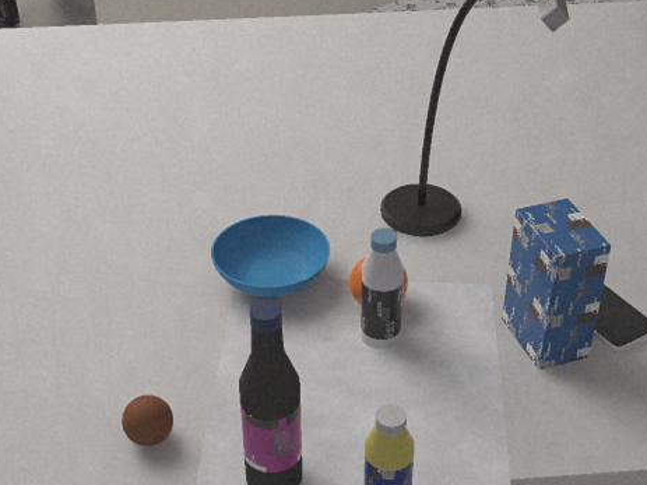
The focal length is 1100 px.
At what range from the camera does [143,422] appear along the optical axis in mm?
1152

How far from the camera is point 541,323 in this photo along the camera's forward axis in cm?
124.4

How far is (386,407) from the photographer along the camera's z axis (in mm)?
1051

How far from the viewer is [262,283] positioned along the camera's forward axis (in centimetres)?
140.3

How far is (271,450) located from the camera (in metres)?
1.08

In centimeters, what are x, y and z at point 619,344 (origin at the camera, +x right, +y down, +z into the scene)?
(35.2, 12.1, 130.0)

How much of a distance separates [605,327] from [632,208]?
0.902 feet

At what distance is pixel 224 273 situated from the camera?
53.29 inches

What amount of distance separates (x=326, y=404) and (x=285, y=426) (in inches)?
6.69

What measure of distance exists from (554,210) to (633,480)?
0.31 m

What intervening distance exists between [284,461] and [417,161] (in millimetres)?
662

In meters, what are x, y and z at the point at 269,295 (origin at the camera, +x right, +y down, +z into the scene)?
(-0.067, 0.065, 1.351)

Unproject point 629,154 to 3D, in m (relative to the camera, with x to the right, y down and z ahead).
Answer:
(0.458, -0.132, 1.648)

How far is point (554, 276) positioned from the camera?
3.908 feet

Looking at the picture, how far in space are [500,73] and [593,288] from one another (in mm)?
710

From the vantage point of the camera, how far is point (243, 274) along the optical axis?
1.42 metres

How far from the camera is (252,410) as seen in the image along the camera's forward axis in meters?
1.06
